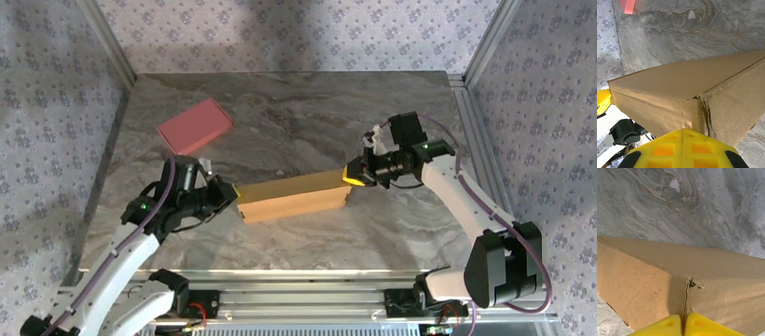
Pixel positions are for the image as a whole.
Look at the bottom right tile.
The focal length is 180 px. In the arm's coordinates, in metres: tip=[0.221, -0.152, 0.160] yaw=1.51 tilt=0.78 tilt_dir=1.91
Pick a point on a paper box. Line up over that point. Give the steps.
Paper box: at (722, 285)
Going straight down, the gripper lands at: (652, 308)
Error right in the image ≈ 0.029 m
Error up in the image ≈ 0.016 m
Image right, in the arm's axes = (cos(yaw), sin(yaw)) = (cos(1.51), sin(1.51)) = (0.061, 0.998)
Image up, in the arm's axes = (-sin(yaw), cos(yaw)) = (-0.998, 0.061)
Move = error right × image right + error up × image up = 0.029 × (0.061, 0.998) + 0.016 × (-0.998, 0.061) = (-0.014, 0.030) m
New position = tip + move = (0.221, -0.152) + (-0.014, 0.030) = (0.207, -0.122) m
Length of the move = √((-0.014)² + 0.030²) = 0.033 m
Lined up before the move (within 0.02 m)? 0.033 ≥ 0.02, so no
